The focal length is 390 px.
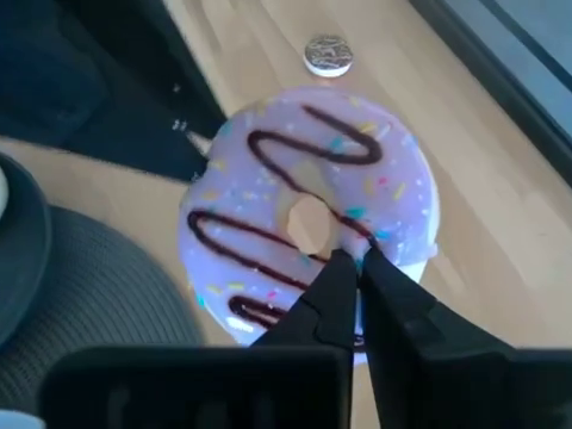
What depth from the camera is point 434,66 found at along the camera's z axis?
400mm

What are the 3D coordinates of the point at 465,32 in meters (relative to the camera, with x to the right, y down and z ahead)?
(0.194, -0.197, 0.400)

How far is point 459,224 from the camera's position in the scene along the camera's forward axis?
1.045 ft

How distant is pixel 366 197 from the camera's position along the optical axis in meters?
0.115

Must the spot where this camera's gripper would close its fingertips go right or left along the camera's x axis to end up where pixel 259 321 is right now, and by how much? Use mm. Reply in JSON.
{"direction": "left", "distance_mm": 28}

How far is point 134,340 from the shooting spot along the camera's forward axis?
0.277 m

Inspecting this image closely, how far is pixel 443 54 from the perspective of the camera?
408 mm

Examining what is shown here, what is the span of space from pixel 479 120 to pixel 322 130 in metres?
0.318

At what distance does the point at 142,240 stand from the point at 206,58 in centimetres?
20.0

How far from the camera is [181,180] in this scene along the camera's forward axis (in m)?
0.129

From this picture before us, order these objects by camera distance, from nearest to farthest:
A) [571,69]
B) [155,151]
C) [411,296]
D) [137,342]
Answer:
[411,296] → [155,151] → [137,342] → [571,69]

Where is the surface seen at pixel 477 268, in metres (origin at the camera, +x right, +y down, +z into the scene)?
(0.156, 0.044, 0.302)

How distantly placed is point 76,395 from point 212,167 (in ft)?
0.303

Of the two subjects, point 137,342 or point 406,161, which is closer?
point 406,161

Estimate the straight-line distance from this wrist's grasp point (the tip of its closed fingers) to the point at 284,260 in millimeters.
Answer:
25

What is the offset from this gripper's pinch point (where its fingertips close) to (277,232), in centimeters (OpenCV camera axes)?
(-2.2, -1.2, 1.5)

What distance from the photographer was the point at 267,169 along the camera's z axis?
0.121 metres

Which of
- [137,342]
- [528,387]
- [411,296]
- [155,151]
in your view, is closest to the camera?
[528,387]

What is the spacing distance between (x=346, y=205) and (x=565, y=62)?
1.996 meters

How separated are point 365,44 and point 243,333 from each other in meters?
0.375

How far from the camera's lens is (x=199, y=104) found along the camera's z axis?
0.113 meters

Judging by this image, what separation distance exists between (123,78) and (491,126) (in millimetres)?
361

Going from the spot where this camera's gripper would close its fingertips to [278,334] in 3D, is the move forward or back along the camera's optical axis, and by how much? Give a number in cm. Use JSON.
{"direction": "back", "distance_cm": 4.6}

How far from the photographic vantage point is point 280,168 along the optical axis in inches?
4.73

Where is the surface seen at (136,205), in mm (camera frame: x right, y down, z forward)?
(-121, -7, 324)

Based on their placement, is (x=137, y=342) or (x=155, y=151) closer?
(x=155, y=151)

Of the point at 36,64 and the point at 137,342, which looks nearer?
the point at 36,64
